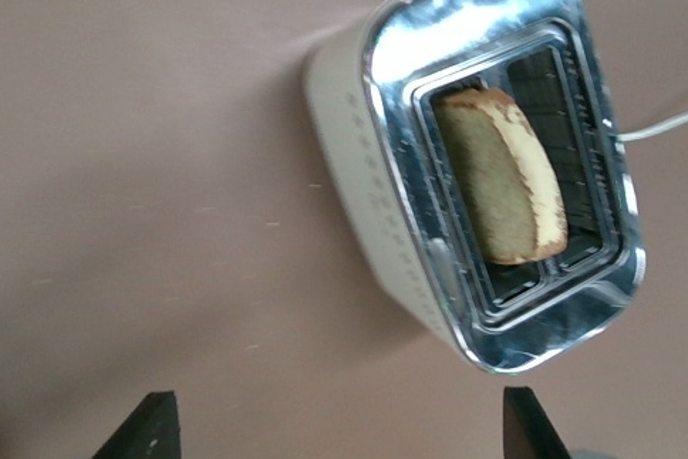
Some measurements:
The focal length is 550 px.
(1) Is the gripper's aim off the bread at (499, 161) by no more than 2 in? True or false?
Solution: false
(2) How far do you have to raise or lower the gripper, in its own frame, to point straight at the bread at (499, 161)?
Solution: up by 64 mm
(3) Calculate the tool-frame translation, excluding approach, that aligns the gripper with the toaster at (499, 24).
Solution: right by 81 mm; up by 140 mm
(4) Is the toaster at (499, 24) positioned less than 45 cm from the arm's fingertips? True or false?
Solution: true
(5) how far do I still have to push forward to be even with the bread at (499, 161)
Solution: about 140 mm
